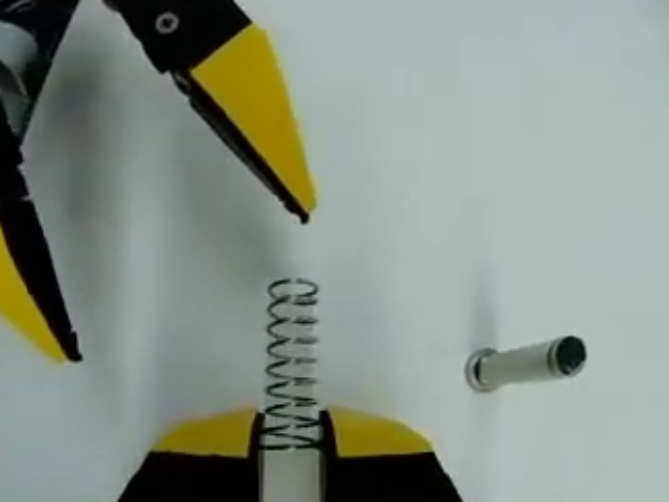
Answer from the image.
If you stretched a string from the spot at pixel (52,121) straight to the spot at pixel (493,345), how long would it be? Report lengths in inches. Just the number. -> 8.9
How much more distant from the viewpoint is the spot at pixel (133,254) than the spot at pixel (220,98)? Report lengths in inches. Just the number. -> 2.6
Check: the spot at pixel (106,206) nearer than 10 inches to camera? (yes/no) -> Yes.
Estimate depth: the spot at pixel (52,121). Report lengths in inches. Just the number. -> 7.0
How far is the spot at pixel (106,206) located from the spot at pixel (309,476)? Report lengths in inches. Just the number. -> 5.3
